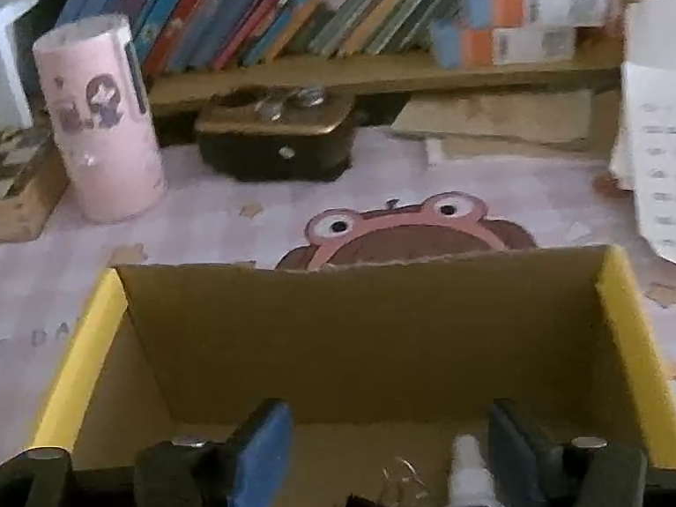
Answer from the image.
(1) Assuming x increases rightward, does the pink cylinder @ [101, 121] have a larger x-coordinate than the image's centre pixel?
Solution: no
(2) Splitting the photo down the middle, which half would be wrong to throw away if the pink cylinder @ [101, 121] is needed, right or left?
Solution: left
